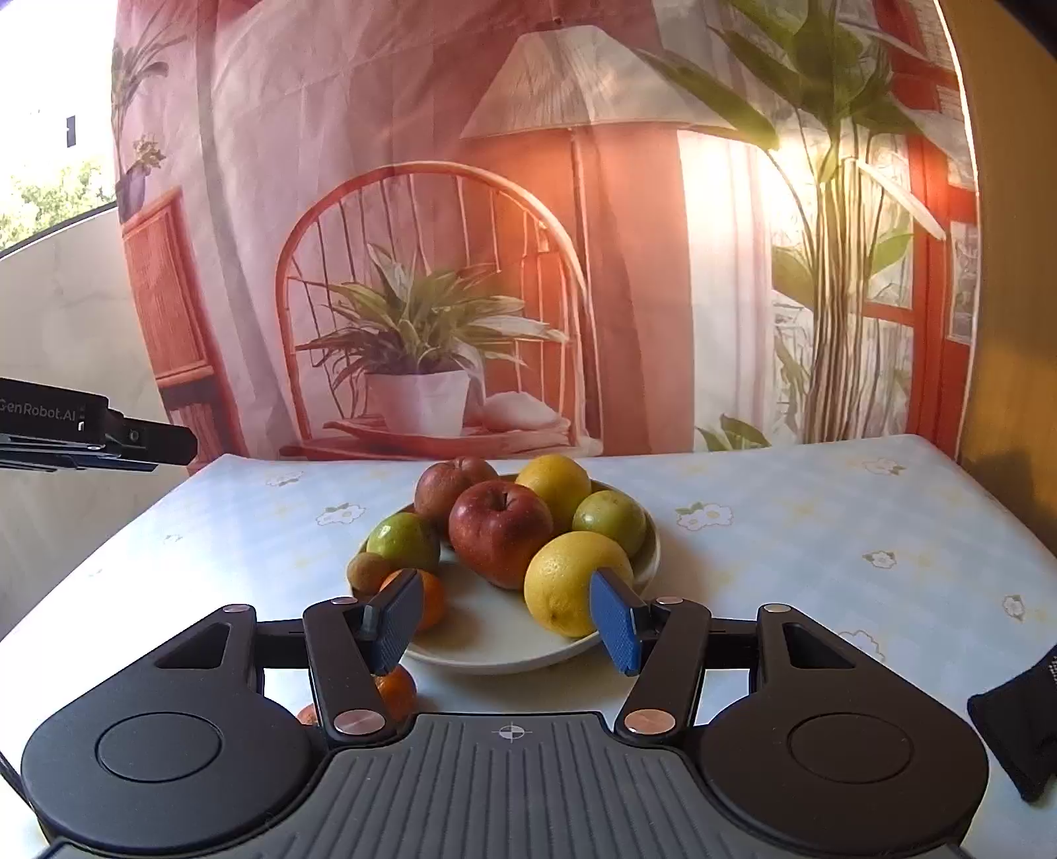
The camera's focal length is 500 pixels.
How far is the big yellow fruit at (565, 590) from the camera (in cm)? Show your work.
True span ≈ 5.6 cm
Opposite edges: (540, 624), (607, 537)
Span in pixels = √((607 - 540)² + (624 - 537)²) = 110 px
Distance from the camera = focal length × true span / span in pixels = 500 × 5.6 / 110 = 25.5 cm
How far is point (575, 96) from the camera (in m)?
0.400
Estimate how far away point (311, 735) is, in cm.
5.1
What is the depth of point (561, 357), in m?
0.537
